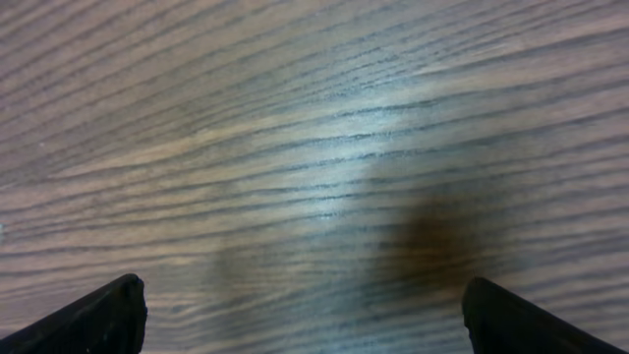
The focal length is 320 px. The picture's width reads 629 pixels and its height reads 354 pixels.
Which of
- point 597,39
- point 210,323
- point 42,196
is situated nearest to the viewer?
point 597,39

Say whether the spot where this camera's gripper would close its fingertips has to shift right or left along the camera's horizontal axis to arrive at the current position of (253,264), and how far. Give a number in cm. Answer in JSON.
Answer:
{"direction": "left", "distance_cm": 2.4}

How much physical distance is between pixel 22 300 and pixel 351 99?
0.620 ft

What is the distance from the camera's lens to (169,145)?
142mm

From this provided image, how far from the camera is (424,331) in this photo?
118 millimetres

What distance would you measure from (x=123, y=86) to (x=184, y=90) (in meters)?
0.033

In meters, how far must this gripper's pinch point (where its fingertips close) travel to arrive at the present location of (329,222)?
0.036

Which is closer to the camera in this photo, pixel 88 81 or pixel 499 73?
pixel 499 73

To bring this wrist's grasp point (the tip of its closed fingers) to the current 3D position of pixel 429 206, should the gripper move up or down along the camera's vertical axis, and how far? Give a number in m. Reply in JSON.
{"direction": "up", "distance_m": 0.024}

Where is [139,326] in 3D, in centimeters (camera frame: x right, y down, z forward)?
(-4.9, 4.3, 8.9)

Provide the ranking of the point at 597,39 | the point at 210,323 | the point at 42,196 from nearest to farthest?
1. the point at 597,39
2. the point at 210,323
3. the point at 42,196

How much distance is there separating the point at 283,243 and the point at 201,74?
0.267 feet

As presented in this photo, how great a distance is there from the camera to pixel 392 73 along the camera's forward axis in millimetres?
122

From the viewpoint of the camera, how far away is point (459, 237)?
116mm

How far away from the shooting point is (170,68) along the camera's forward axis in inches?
5.62

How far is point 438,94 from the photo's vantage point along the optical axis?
0.118 m

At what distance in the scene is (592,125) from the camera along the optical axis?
0.108m

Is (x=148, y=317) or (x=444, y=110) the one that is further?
(x=148, y=317)

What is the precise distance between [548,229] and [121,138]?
179 millimetres

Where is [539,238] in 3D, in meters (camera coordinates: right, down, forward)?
(0.080, 0.022, 0.111)

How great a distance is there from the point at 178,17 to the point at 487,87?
133mm

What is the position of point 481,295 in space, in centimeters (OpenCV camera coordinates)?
(4.6, 3.3, 8.6)

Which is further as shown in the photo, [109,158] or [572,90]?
[109,158]

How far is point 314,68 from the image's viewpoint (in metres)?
0.129

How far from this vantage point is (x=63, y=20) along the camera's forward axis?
15.6 cm

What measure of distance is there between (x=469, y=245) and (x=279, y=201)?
7.4 cm

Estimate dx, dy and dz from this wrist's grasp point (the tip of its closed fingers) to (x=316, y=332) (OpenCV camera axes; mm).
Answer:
(2, 28, 32)
